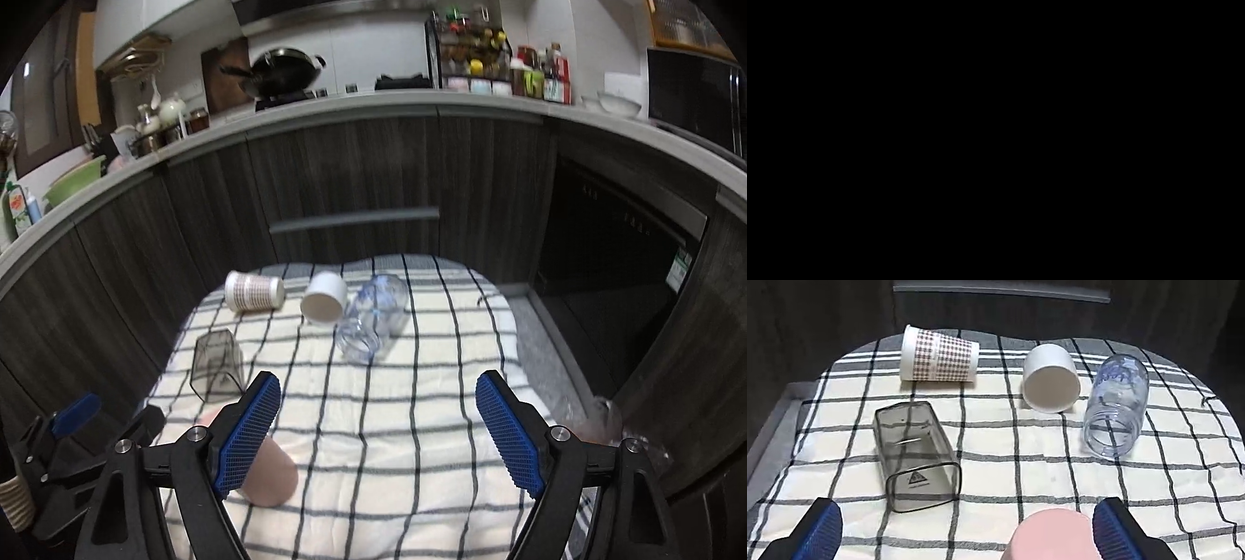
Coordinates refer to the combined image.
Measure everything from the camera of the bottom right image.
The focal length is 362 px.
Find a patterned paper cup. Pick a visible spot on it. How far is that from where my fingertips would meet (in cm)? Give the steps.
Where the fingertips would meet: at (966, 499), depth ≈ 13.1 cm
Patterned paper cup: at (939, 352), depth ≈ 43.3 cm
Ahead = object depth - fingertip depth = 43.3 - 13.1 = 30.2 cm
Right of the fingertips ≈ -3.3 cm
Down from the fingertips ≈ -9.9 cm
Distance = √(ahead² + right² + down²) = √(30.2² + (-3.3)² + (-9.9)²) = 32.0 cm
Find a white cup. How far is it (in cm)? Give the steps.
Pixel: (1051, 377)
Edges: (1051, 343), (1051, 412)
Apparent span = 412 - 343 = 69 px
Real span ≈ 8.4 cm
Depth = focal length · real span / apparent span = 362 · 8.4 / 69 = 44.1 cm
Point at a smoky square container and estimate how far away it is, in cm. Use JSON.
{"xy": [916, 455], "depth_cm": 29.9}
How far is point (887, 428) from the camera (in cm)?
32.5
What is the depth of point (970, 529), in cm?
30.6
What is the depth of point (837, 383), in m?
0.463
